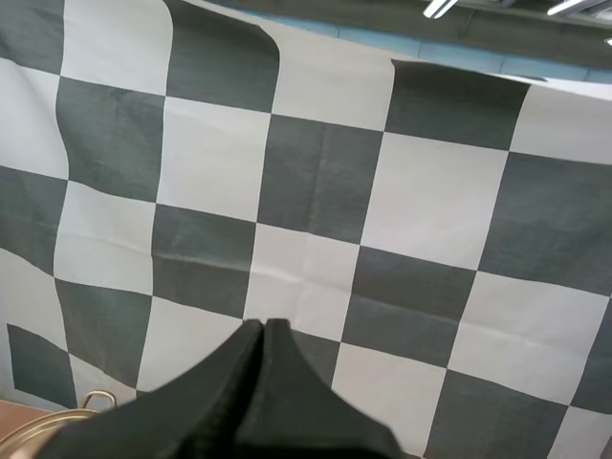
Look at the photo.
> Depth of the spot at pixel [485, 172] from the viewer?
459 millimetres
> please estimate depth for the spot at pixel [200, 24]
475 millimetres
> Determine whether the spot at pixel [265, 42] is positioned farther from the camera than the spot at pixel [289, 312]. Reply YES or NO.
NO
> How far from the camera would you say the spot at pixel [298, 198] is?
509 millimetres
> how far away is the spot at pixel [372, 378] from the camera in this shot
555 millimetres
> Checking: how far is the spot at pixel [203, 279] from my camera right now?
574 millimetres
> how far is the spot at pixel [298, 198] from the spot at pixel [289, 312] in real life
176 millimetres
